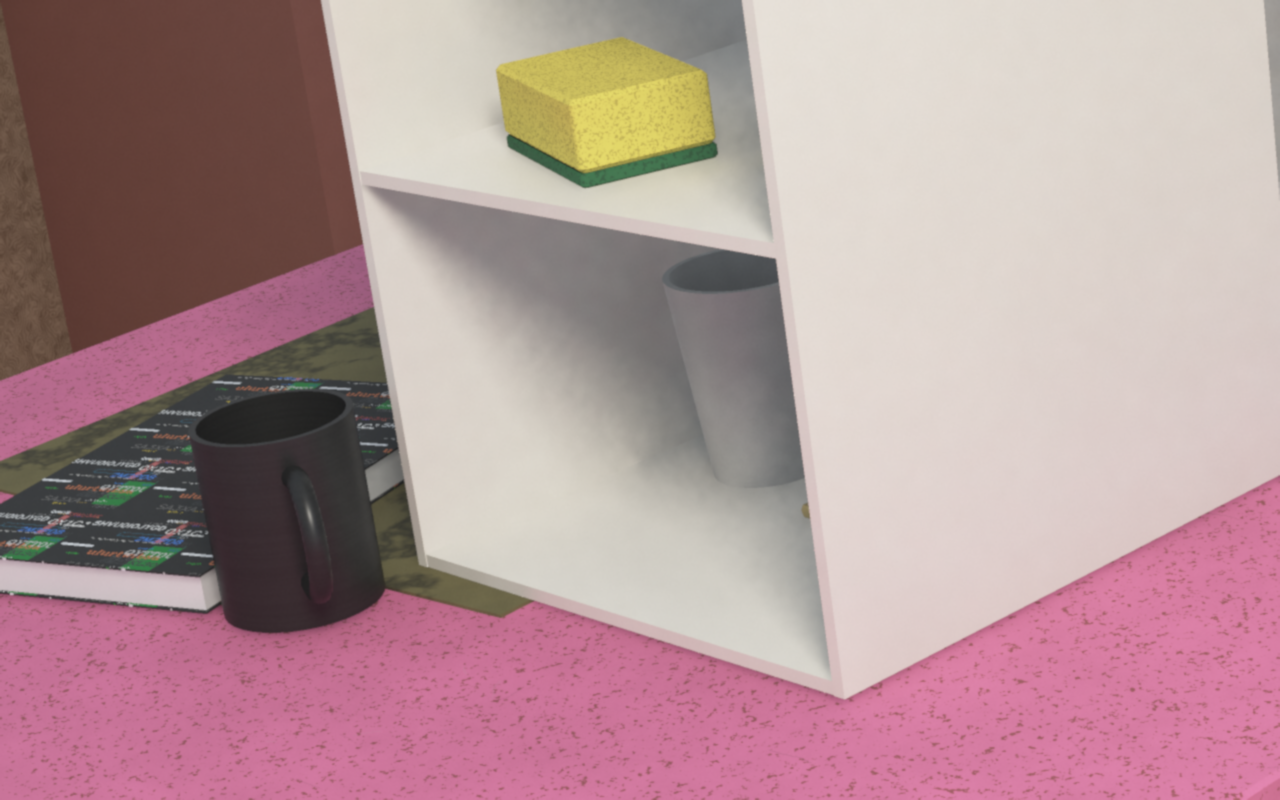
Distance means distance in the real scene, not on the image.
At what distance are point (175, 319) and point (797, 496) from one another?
21.67 inches

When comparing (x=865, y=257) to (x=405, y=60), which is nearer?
(x=865, y=257)

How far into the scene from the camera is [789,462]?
57.55 inches

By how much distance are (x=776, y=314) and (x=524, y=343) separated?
11.5 cm

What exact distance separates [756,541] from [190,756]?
0.867ft

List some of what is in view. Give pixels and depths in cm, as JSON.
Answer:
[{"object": "cup", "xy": [738, 365], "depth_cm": 144.0}, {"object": "mug", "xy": [287, 510], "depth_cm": 137.9}]

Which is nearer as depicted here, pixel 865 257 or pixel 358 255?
pixel 865 257

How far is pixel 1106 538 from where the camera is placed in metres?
1.339

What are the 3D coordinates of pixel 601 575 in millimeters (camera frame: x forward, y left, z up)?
(1392, 16, -74)

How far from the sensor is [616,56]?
1362mm

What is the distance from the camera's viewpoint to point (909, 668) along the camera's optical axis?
4.184 feet

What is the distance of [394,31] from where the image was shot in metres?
1.390

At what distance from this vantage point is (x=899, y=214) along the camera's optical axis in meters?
1.232

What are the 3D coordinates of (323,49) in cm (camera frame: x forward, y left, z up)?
(311.9, 29.9, 33.1)

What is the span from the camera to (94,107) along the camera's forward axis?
3.387 meters

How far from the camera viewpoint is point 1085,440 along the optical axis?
1.321 meters

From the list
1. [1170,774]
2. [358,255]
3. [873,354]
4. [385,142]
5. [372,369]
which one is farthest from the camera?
[358,255]

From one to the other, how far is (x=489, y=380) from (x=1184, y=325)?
0.308m
